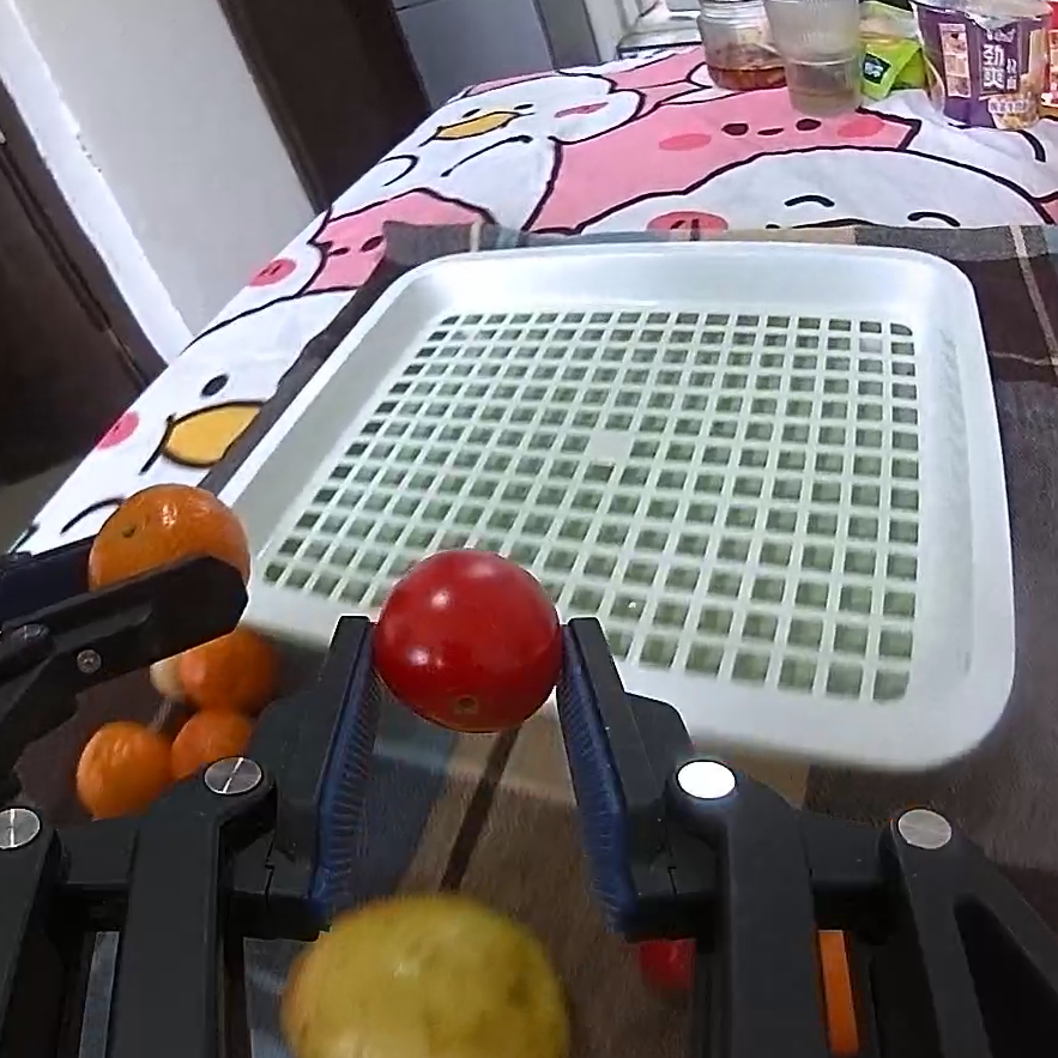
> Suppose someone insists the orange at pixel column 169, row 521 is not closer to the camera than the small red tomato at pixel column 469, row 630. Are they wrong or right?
right
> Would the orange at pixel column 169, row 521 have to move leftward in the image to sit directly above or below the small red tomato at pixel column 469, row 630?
no
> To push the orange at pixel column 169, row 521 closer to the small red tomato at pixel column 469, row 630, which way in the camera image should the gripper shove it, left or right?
right
